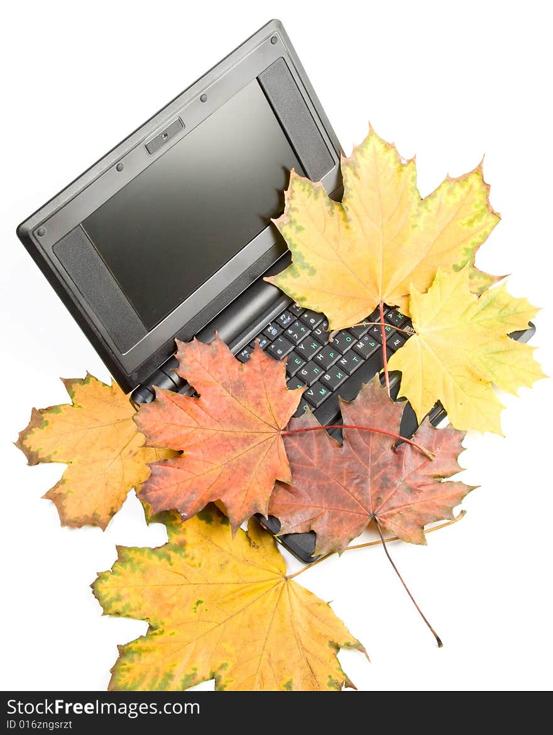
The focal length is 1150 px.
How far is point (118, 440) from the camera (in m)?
0.782
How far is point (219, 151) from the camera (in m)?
0.774
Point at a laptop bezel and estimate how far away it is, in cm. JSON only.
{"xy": [135, 164], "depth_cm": 73.9}
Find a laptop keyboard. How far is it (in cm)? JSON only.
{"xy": [327, 355], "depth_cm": 78.8}
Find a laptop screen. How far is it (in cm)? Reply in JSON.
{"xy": [195, 205], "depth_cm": 77.3}
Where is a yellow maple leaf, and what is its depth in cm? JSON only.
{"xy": [220, 614], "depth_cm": 71.6}
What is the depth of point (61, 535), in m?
0.776
